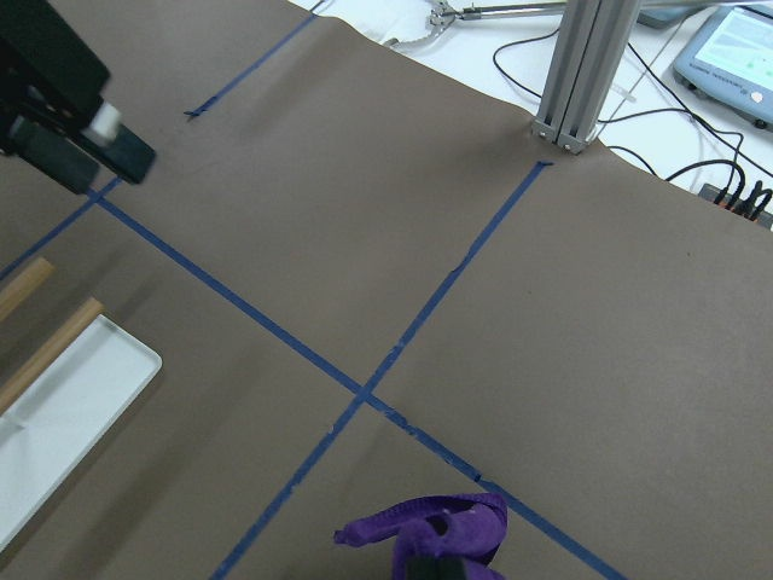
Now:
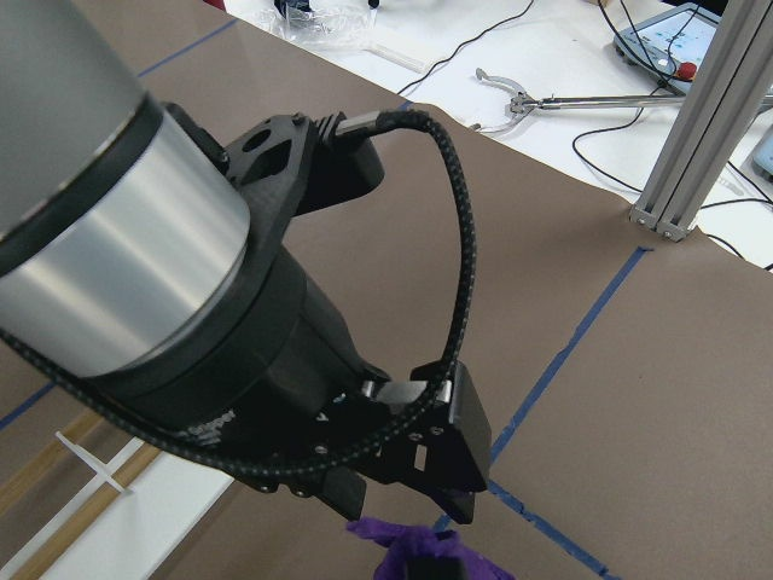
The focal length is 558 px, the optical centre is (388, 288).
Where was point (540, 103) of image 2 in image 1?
[461, 13]
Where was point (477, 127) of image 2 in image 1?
[394, 42]
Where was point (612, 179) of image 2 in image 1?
[531, 93]
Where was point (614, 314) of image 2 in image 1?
[508, 231]
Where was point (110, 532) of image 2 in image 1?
[2, 467]
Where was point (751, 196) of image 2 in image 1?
[670, 105]
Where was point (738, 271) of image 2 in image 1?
[634, 182]
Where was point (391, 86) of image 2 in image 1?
[304, 3]
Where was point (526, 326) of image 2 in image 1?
[420, 247]
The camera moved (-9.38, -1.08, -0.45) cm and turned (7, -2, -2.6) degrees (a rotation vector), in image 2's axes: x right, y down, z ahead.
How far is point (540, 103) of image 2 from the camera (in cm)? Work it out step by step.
Match in image 1: (461, 13)
Lens distortion: small
With the camera's turn undone = (461, 13) rotated by (-7, 2, 2.6) degrees = (487, 96)
Disparity in x = 487 - 540 = -53 px
Pixels from centre = 487 - 388 = 99 px
Depth = (focal length × move right - pixels from centre × move ahead) / disparity = (558 × (-9.38) - 99 × (-0.45)) / (-53) = (-5234.04 - (-44.55)) / (-53) = -5189.49 / (-53) = 97.9 cm
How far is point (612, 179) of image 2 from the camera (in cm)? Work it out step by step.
Match in image 1: (531, 93)
Lens distortion: small
With the camera's turn undone = (531, 93) rotated by (-7, 2, 2.6) degrees = (554, 172)
Disparity in x = 554 - 612 = -58 px
Pixels from centre = 554 - 388 = 166 px
Depth = (focal length × move right - pixels from centre × move ahead) / disparity = (558 × (-9.38) - 166 × (-0.45)) / (-58) = (-5234.04 - (-74.7)) / (-58) = -5159.34 / (-58) = 89.0 cm
